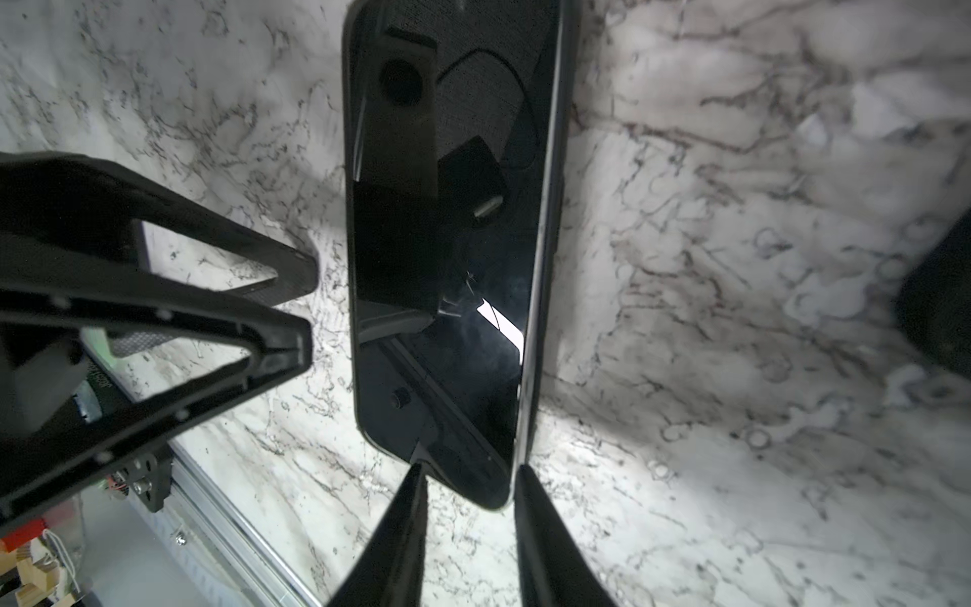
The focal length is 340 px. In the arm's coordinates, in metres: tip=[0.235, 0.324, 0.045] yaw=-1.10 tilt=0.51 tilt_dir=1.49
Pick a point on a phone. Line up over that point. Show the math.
Phone: at (446, 236)
Going straight down, the gripper lands at: (495, 441)
Error right in the image ≈ -0.017 m
Error up in the image ≈ 0.063 m
Image right, in the arm's axes = (cos(yaw), sin(yaw)) = (cos(-1.10), sin(-1.10)) = (0.454, -0.891)
Image up, in the arm's axes = (-sin(yaw), cos(yaw)) = (0.891, 0.454)
Move = error right × image right + error up × image up = -0.017 × (0.454, -0.891) + 0.063 × (0.891, 0.454) = (0.048, 0.044) m
New position = tip + move = (0.235, 0.324) + (0.048, 0.044) = (0.283, 0.368) m
Distance to move = √(0.048² + 0.044²) = 0.065 m
Lined up before the move (within 0.02 m)? 0.065 ≥ 0.02, so no
